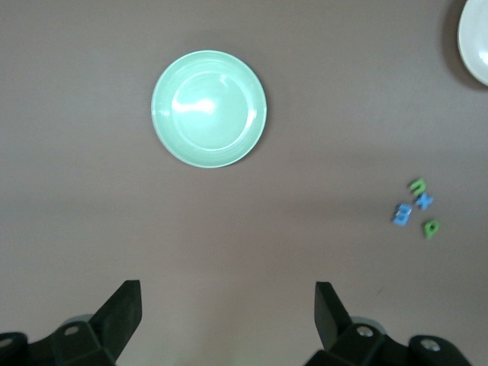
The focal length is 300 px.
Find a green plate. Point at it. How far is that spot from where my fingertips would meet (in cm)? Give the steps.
Where the fingertips would meet: at (227, 298), depth ≈ 16.4 cm
Green plate: at (209, 99), depth ≈ 53.0 cm
Ahead = object depth - fingertip depth = 53.0 - 16.4 = 36.6 cm
Right of the fingertips ≈ -5.6 cm
Down from the fingertips ≈ -21.8 cm
Straight-line distance = √(ahead² + right² + down²) = √(36.6² + (-5.6)² + (-21.8)²) = 43.0 cm
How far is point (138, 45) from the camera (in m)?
0.521
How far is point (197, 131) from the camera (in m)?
0.542
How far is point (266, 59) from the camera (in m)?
0.518
